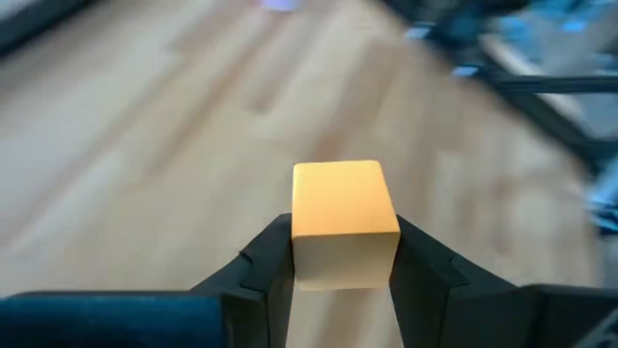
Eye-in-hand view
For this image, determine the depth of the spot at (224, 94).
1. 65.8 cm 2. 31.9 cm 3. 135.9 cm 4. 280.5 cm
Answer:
2. 31.9 cm
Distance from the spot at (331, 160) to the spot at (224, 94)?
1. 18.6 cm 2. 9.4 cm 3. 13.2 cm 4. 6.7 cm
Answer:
3. 13.2 cm
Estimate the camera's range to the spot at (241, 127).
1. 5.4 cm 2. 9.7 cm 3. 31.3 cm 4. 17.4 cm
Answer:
3. 31.3 cm
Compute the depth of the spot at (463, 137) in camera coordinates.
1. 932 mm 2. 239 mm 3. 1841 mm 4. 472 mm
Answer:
4. 472 mm
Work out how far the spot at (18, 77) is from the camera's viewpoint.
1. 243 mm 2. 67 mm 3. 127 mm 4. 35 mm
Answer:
1. 243 mm
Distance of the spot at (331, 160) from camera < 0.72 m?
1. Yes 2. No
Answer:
1. Yes
